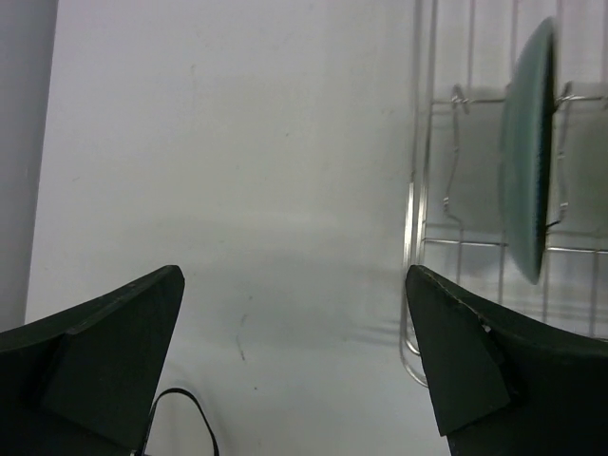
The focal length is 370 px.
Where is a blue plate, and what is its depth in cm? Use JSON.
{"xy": [528, 111], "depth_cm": 16.2}
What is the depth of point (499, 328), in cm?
8.2
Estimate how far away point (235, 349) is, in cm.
34.5
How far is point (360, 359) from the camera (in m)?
0.316
